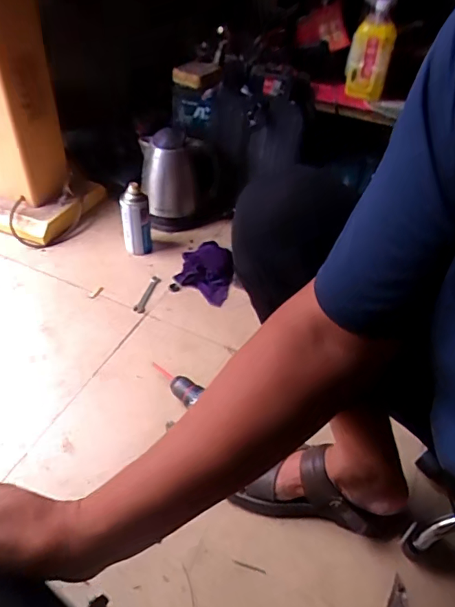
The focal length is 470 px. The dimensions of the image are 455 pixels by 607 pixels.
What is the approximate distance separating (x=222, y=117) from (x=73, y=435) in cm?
85.2

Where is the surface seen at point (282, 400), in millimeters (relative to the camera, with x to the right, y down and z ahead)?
(43, 76, 371)

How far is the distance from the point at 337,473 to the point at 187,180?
836 mm

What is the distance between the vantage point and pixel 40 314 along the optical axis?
1006 mm

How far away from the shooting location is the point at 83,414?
33.45 inches

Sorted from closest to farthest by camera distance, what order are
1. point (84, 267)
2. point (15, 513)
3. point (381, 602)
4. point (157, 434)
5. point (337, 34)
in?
point (15, 513)
point (381, 602)
point (157, 434)
point (84, 267)
point (337, 34)

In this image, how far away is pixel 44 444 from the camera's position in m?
0.80

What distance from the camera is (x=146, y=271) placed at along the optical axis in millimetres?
1143

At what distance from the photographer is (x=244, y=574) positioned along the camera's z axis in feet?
2.22

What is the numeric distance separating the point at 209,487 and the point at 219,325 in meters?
0.67

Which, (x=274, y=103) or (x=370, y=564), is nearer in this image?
(x=370, y=564)

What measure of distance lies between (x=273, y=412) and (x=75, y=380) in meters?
0.61

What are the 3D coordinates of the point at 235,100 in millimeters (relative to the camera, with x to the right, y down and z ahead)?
(20, -520, 1212)

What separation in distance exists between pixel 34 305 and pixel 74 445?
35.9cm

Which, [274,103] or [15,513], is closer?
[15,513]

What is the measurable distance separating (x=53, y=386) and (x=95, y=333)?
14.7 cm

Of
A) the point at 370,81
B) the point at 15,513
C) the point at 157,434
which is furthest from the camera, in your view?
the point at 370,81

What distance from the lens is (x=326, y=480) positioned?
69.4cm

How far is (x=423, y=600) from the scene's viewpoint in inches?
27.26

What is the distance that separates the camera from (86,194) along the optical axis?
4.225 feet

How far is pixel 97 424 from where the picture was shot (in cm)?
84.2

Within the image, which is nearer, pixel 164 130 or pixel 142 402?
pixel 142 402

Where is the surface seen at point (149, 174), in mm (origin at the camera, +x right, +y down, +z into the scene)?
(-195, -321, 1184)
